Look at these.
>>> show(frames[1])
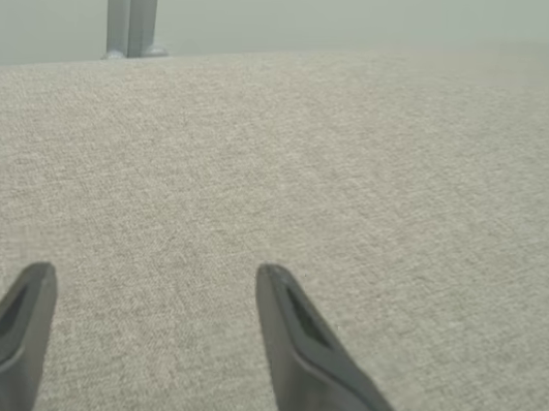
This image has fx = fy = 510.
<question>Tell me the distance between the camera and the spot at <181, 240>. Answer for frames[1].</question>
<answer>165 millimetres, roughly.</answer>
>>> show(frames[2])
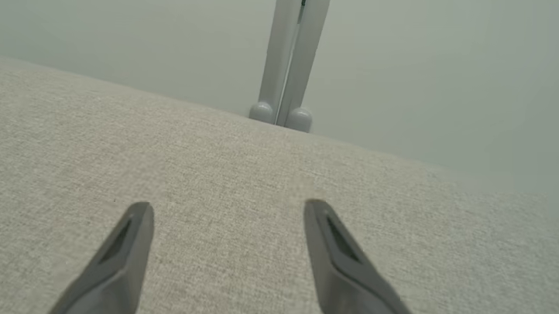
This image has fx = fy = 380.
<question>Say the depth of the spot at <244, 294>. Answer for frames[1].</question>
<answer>That's 154 millimetres.</answer>
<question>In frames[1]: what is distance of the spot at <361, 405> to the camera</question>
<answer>Somewhere near 78 millimetres.</answer>
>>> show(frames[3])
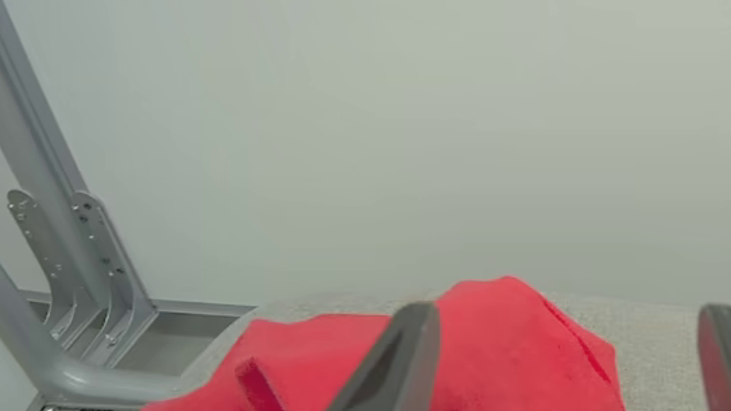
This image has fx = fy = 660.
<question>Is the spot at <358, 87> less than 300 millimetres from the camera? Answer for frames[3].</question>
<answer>no</answer>
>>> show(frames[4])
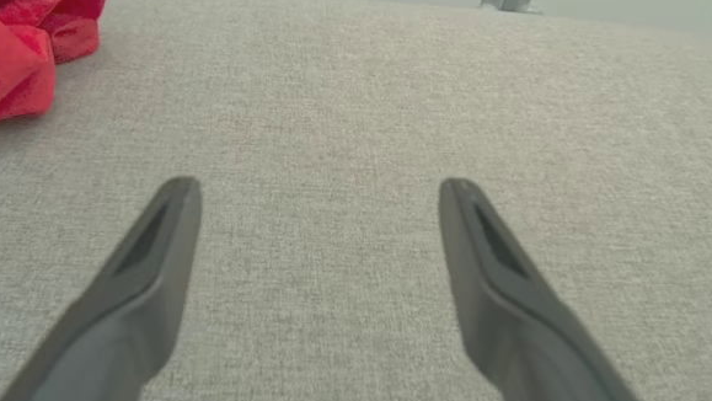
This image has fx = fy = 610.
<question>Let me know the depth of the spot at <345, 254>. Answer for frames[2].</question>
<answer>I'd estimate 94 millimetres.</answer>
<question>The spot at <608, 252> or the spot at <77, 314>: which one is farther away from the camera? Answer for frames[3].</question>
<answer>That's the spot at <77, 314>.</answer>
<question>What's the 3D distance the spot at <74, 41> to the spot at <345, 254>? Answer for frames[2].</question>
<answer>Somewhere around 557 millimetres.</answer>
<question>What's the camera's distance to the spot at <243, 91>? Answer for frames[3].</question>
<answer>Roughly 618 millimetres.</answer>
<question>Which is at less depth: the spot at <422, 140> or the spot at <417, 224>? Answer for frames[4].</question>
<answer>The spot at <417, 224>, by the look of it.</answer>
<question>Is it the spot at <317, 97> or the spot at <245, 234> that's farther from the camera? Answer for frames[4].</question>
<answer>I think the spot at <317, 97>.</answer>
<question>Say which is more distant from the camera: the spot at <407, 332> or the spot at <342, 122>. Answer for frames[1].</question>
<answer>The spot at <342, 122> is the more distant one.</answer>
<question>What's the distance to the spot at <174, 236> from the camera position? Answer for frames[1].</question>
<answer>Close to 165 millimetres.</answer>
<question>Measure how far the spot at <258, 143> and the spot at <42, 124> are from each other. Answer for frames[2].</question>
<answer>I get 142 millimetres.</answer>
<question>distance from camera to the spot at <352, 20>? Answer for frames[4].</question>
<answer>It's 351 millimetres away.</answer>
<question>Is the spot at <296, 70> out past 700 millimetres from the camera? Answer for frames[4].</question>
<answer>no</answer>
